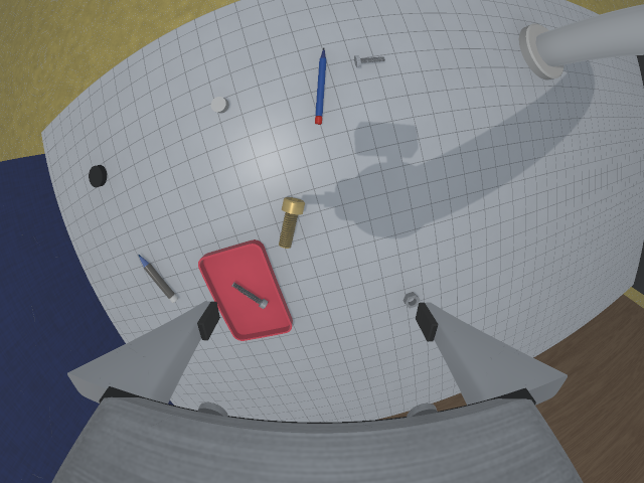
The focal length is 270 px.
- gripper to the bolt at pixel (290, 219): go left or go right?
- Left, I think.
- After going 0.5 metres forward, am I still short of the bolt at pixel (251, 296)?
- No
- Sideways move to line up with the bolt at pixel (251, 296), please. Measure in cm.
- From here, 8.9 centimetres to the left.
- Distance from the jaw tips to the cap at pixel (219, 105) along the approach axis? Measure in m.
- Close to 0.213 metres.
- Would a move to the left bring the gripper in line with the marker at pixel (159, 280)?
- Yes
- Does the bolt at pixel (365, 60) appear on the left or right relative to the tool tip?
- Going by the photo, right.
